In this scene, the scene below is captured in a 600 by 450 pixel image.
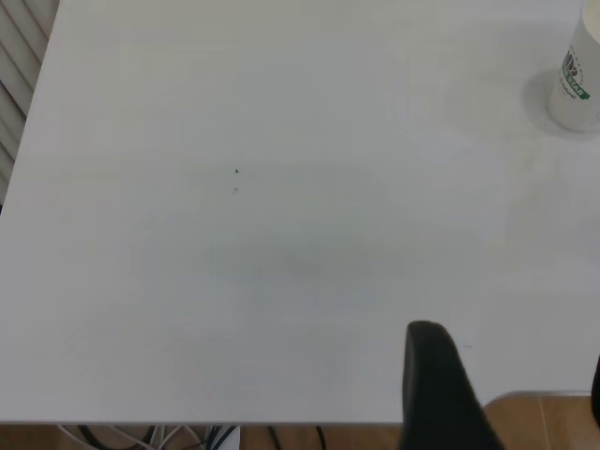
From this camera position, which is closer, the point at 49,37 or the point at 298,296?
the point at 298,296

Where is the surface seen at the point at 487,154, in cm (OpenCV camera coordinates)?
(17.5, -7.5, 56.0)

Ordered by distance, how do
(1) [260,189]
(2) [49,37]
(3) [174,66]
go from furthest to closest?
1. (2) [49,37]
2. (3) [174,66]
3. (1) [260,189]

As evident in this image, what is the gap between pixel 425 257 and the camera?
1.669 ft

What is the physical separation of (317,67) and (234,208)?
19.0cm

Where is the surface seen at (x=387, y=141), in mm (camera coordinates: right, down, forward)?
(80, -90, 568)

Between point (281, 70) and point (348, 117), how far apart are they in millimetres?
93

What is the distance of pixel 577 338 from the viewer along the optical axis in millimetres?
475

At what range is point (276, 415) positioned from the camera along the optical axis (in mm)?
448

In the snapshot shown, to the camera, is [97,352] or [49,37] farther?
[49,37]

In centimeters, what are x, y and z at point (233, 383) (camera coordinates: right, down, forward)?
(-5.8, 12.2, 45.9)

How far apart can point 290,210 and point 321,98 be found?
0.446 ft

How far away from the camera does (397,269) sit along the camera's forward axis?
503 millimetres

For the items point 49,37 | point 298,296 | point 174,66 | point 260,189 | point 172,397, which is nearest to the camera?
point 172,397

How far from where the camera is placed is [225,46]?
0.626 metres

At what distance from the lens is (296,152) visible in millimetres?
562

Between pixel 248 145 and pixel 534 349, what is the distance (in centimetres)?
31.7

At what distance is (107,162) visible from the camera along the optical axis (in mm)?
558

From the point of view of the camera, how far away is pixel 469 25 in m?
0.639

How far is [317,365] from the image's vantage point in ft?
1.527

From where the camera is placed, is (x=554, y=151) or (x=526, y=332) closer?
(x=526, y=332)

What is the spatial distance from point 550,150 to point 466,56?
0.456ft
